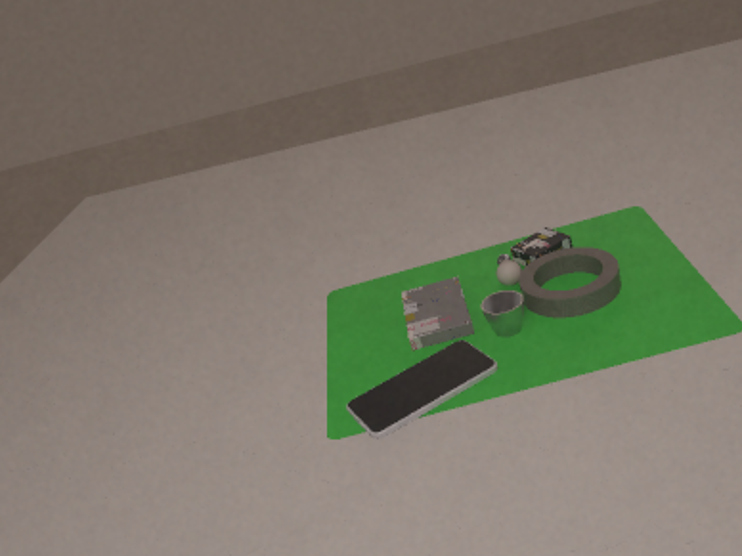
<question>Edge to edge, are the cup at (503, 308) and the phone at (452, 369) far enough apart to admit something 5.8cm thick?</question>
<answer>no</answer>
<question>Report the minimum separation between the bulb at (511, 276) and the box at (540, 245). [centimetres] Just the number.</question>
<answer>1.1</answer>
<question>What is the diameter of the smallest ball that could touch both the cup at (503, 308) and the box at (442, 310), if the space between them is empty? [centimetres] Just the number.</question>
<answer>1.7</answer>
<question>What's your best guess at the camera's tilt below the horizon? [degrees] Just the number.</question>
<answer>27</answer>
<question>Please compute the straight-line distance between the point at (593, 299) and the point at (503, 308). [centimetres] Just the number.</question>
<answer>9.6</answer>
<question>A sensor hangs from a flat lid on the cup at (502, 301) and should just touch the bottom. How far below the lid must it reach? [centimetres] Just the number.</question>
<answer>2.8</answer>
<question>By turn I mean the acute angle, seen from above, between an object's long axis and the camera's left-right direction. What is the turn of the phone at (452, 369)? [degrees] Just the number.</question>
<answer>27</answer>
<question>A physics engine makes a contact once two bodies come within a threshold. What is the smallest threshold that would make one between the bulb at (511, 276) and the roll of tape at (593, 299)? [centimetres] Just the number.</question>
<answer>0.7</answer>
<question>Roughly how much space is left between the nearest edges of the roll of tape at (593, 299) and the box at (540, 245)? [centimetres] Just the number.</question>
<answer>1.1</answer>
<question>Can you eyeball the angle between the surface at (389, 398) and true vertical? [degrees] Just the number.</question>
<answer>90</answer>
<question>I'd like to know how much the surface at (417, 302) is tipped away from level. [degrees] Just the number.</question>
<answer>0</answer>
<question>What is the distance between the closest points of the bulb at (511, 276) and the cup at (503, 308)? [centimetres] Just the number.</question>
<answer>5.9</answer>
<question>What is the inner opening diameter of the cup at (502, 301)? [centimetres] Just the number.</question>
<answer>4.2</answer>
